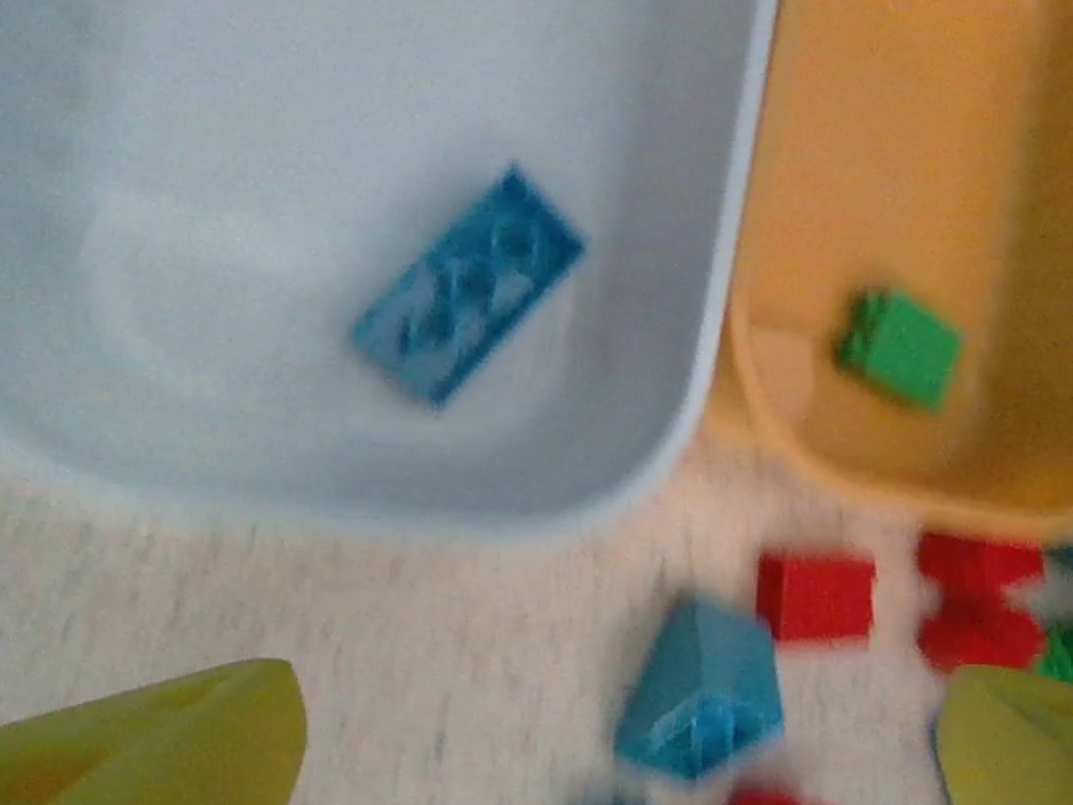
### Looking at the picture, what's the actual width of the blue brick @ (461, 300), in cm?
3.0 cm.

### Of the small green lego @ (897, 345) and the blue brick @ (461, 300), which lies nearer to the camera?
The blue brick.

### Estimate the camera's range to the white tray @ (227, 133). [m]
0.202 m.

